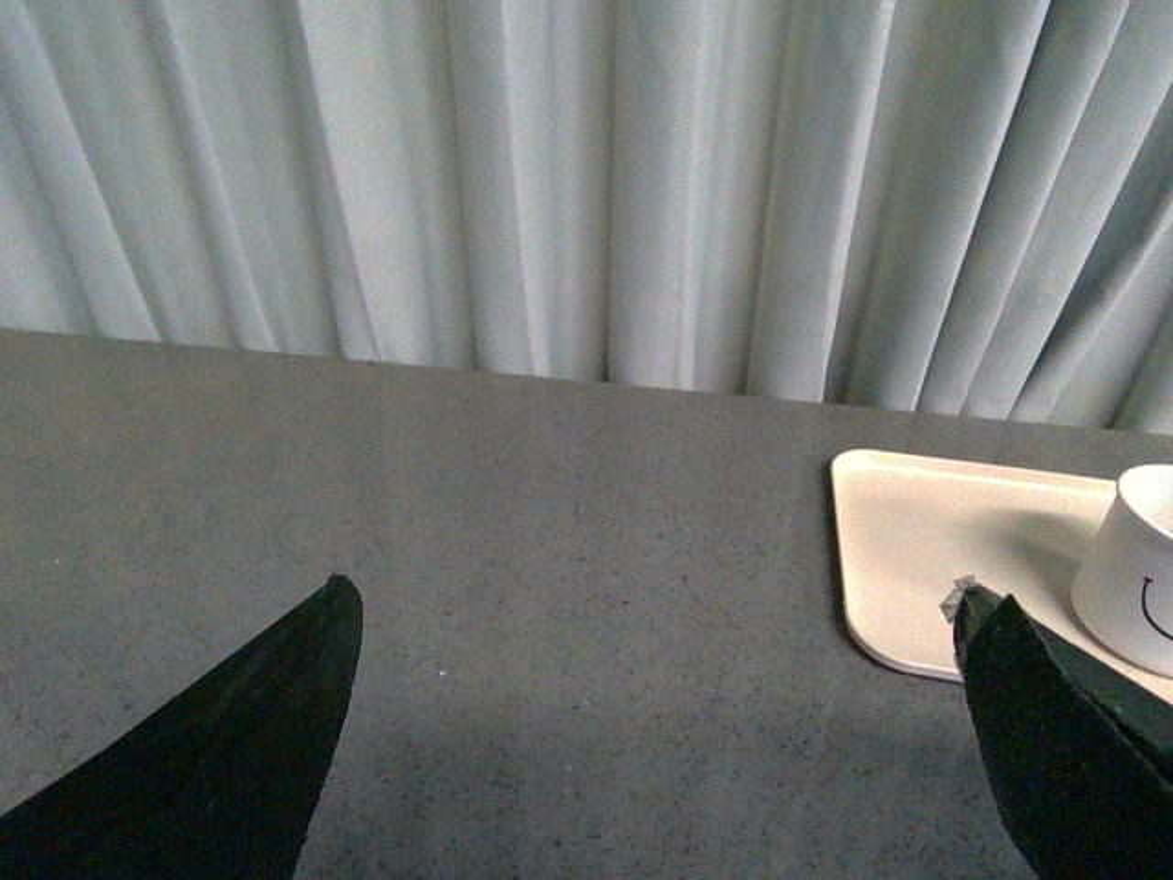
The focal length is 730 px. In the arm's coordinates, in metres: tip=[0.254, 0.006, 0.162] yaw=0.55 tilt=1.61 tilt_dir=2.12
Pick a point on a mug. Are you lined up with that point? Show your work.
Mug: pixel (1122, 591)
Where the gripper would land if lowered vertically: below the image
Error right in the image ≈ 0.286 m
Error up in the image ≈ 0.227 m
Image right, in the arm's axes = (cos(yaw), sin(yaw)) = (cos(0.55), sin(0.55)) = (0.853, 0.523)
Image up, in the arm's axes = (-sin(yaw), cos(yaw)) = (-0.523, 0.853)
Move = error right × image right + error up × image up = 0.286 × (0.853, 0.523) + 0.227 × (-0.523, 0.853) = (0.125, 0.343) m
Target = tip + move = (0.254, 0.006) + (0.125, 0.343) = (0.379, 0.349) m
Length of the move = √(0.125² + 0.343²) = 0.365 m
Lined up (within 0.02 m)? 0.365 ≥ 0.02, so no
